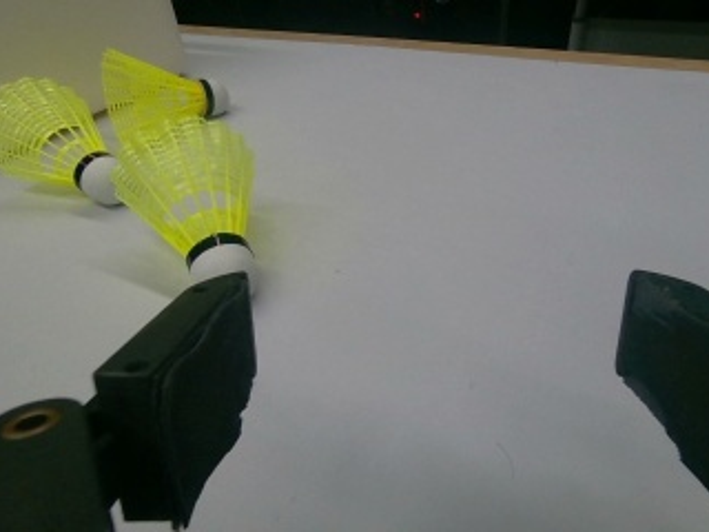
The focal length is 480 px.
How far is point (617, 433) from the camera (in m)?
0.150
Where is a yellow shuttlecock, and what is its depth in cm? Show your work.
Pixel: (185, 178)
Endpoints: (127, 205), (249, 203)
Size in pixels = sqrt((249 - 127)^2 + (205 - 203)^2) = 122 px
Real size: about 5.2 cm
Depth = focal length * real size / size in pixels = 480 * 5.2 / 122 = 20.5 cm
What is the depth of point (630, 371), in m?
0.094
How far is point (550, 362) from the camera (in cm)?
17.3
